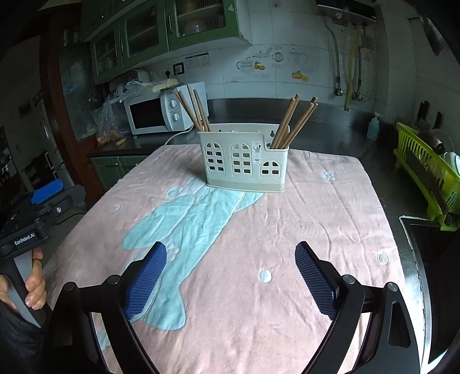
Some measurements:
(1) Were the photo reflected across its horizontal midline, where would the microwave at (155, 112) end up, left or right?
Options: left | right
Solution: left
(2) Would the microwave at (155, 112) be left of centre in a horizontally flipped copy of this image?
Options: yes | no
Solution: no
